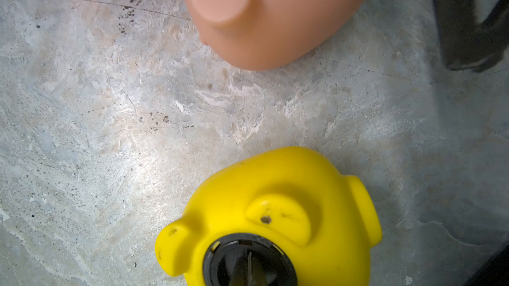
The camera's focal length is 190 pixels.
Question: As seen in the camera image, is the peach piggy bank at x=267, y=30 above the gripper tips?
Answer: yes

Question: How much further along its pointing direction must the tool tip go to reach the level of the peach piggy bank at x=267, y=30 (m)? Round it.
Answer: approximately 0.05 m

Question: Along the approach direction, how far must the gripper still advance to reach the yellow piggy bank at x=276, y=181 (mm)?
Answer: approximately 15 mm

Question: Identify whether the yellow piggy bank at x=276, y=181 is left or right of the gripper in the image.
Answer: right

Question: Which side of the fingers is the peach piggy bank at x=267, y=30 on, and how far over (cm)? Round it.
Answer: 1 cm to the right

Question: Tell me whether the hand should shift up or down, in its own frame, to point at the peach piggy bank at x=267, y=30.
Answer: up

